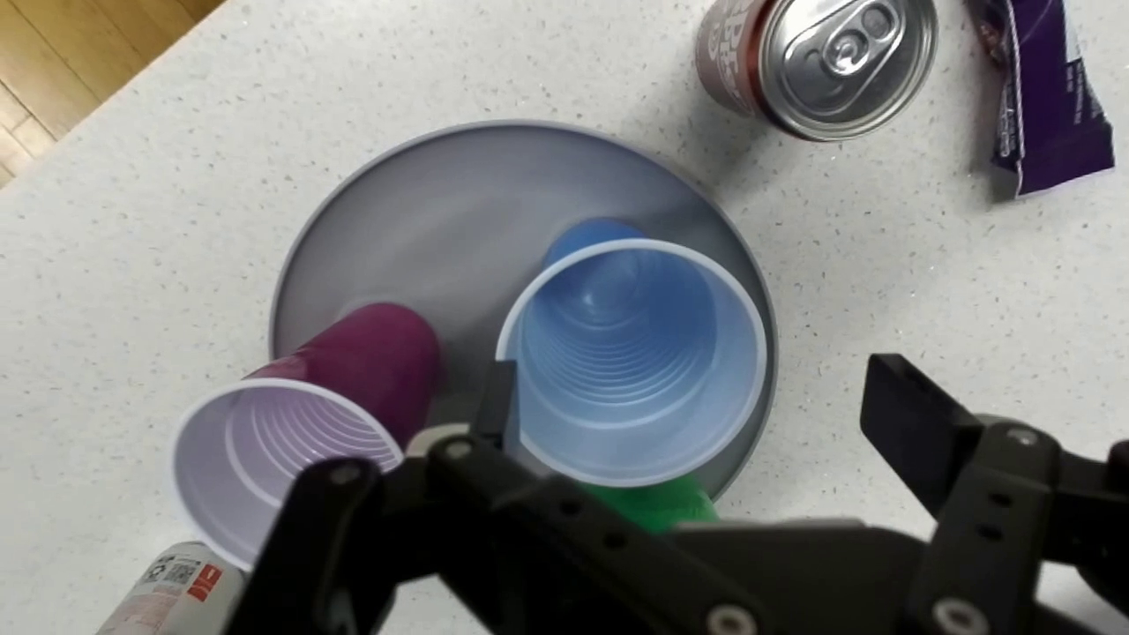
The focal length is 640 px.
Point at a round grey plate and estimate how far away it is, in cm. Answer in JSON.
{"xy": [433, 230], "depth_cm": 32.2}
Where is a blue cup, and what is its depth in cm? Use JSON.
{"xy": [632, 332], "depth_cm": 32.0}
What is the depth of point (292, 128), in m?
0.307
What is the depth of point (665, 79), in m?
0.298
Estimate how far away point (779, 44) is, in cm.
19.4
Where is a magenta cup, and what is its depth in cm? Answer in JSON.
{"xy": [315, 389], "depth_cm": 22.3}
